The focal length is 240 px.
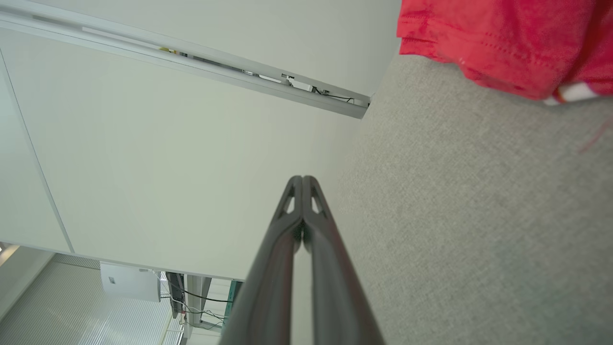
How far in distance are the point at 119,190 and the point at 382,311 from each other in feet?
3.194

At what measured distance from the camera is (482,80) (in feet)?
0.428

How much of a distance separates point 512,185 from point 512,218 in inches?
0.73

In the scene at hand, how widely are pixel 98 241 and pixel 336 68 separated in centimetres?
120.4

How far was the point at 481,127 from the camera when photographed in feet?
0.512

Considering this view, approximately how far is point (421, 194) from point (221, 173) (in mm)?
729

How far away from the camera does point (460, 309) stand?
0.467 ft

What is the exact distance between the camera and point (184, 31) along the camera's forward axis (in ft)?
1.868

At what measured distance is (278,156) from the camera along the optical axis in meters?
0.785

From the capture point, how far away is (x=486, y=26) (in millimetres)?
112

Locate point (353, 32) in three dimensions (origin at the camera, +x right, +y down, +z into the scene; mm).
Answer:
(118, -335, 579)

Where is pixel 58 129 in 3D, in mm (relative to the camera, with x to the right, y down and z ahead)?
(-765, -119, 693)

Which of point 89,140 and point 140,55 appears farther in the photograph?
point 89,140

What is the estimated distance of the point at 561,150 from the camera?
4.31 inches

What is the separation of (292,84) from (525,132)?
60.4cm

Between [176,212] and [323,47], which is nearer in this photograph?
[323,47]

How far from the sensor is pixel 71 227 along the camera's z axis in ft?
3.078

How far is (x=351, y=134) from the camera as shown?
0.739m

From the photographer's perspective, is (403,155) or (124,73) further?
(124,73)

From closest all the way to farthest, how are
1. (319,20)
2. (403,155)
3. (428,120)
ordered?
1. (428,120)
2. (403,155)
3. (319,20)

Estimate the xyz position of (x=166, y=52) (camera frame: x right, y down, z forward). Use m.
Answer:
(-0.356, -0.296, 0.591)

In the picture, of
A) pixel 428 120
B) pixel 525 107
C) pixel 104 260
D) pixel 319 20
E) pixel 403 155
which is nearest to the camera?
pixel 525 107

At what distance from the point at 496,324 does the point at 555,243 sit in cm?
5.4
